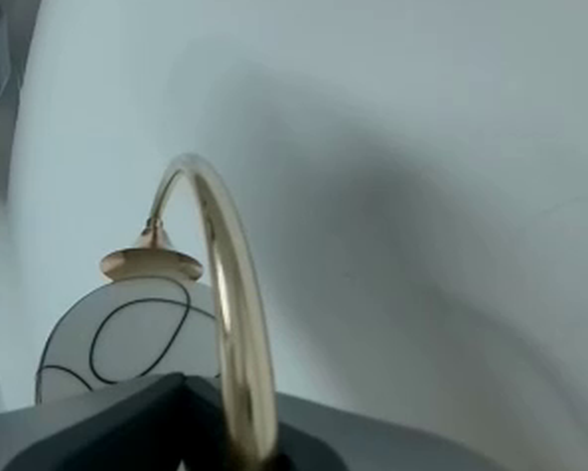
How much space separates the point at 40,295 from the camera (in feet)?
3.559

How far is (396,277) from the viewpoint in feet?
0.923

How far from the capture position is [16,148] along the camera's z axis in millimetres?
1274

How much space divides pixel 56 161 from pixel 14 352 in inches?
62.59

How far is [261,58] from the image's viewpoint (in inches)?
13.01

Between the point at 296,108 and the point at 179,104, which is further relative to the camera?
the point at 179,104

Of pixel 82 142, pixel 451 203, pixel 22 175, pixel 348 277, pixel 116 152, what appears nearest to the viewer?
pixel 451 203

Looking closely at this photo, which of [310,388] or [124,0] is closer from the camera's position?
[310,388]

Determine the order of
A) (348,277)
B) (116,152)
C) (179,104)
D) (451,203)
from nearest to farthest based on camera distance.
(451,203) < (348,277) < (179,104) < (116,152)

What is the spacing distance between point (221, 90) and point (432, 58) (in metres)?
0.252

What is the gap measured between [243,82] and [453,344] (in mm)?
354

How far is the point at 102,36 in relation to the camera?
53.8 centimetres

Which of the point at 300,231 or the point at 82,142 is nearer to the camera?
the point at 300,231

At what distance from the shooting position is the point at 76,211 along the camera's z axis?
0.697 m

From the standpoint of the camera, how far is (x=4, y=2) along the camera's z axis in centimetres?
93.9

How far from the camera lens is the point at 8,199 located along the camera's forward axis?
164.3 cm

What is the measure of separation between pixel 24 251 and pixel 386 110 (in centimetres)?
191.0

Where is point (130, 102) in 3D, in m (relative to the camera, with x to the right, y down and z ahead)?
(-0.302, -0.265, 0.490)

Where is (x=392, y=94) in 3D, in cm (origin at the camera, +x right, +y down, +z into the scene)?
(9.3, -12.3, 26.5)

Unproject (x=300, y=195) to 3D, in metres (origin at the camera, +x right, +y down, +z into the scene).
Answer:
(0.008, -0.042, 0.326)

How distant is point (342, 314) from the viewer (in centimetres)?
31.1

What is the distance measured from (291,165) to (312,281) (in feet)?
0.410

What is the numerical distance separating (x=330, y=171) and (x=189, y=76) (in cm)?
26.9
